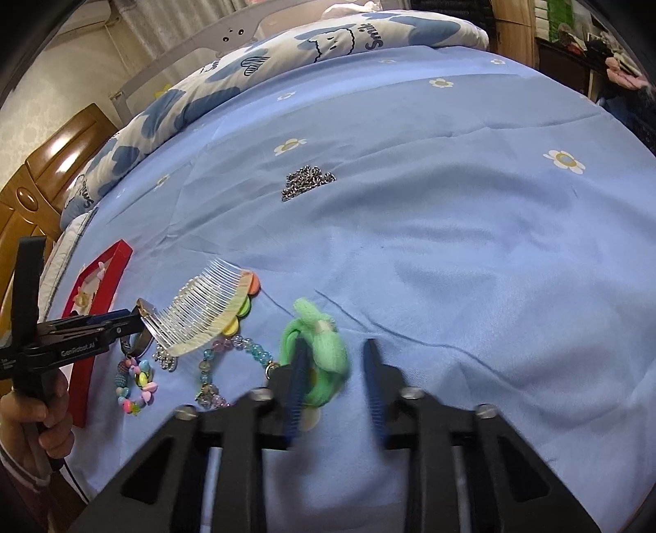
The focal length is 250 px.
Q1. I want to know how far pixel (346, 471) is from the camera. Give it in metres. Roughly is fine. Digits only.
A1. 0.09

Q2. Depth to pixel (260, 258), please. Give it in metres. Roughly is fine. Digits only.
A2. 0.19

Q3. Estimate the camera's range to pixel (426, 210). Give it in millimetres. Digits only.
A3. 167

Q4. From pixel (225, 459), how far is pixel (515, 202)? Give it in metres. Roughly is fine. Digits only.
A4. 0.22

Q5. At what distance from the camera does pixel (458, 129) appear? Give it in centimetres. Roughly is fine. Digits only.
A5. 22

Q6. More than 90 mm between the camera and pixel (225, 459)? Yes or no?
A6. no

